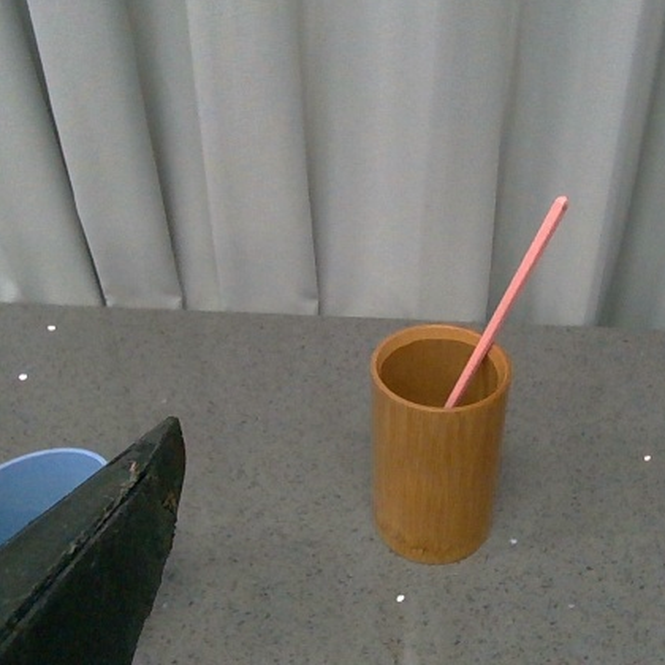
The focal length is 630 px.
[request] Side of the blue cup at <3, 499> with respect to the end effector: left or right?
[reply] Should be left.
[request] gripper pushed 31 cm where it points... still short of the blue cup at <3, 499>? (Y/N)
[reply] N.
